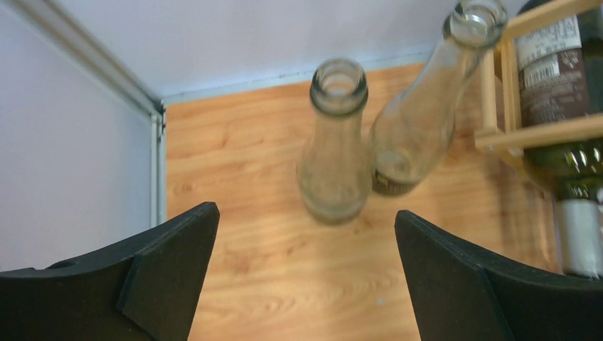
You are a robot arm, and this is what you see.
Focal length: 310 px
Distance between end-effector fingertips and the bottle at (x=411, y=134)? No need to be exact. About 163 millimeters straight-line.
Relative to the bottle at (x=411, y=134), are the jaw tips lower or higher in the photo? In the photo, the jaw tips appear lower than the bottle at (x=411, y=134).
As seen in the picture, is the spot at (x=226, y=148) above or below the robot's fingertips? The spot at (x=226, y=148) appears above the robot's fingertips in the picture.
